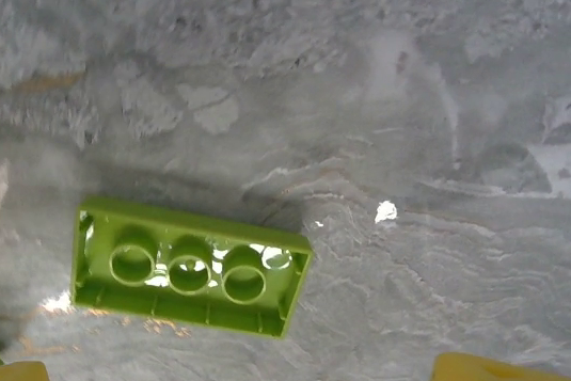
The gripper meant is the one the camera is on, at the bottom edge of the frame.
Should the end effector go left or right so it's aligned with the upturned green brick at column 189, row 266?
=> left
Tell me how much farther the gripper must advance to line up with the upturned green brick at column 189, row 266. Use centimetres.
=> about 3.5cm
